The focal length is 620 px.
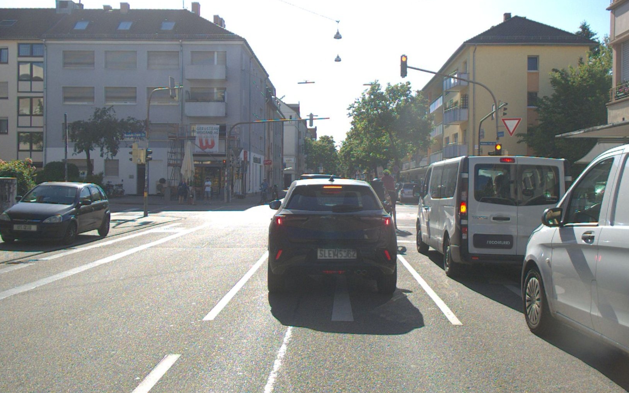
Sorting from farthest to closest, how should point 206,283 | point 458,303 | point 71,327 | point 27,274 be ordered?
point 27,274 → point 206,283 → point 458,303 → point 71,327

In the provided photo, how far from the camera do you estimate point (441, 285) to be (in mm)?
9436

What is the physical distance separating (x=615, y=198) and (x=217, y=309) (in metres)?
4.50

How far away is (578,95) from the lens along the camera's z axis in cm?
4294

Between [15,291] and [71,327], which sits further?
[15,291]

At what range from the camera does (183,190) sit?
41416mm

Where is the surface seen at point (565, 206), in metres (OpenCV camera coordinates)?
(2.51, 0.10, 6.20)

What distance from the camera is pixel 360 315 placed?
7119mm

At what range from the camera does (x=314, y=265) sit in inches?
314

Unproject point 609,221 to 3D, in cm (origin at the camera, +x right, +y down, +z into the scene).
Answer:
(244, 20, 511)

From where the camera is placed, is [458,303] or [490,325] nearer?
[490,325]

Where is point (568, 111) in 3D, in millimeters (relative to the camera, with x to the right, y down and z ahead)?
(18006, -5722, 43775)

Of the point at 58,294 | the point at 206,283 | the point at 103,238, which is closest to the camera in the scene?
the point at 58,294

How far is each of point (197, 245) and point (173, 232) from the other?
4.08 m

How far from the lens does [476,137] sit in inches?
1969

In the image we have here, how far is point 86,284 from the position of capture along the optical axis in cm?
943

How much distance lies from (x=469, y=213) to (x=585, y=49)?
45.6m

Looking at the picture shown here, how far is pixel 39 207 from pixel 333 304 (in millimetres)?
10345

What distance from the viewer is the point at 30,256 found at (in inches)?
520

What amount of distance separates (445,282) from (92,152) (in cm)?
4631

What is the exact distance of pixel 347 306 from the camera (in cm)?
767

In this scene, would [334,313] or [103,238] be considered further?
[103,238]

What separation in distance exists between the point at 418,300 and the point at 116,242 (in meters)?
10.2
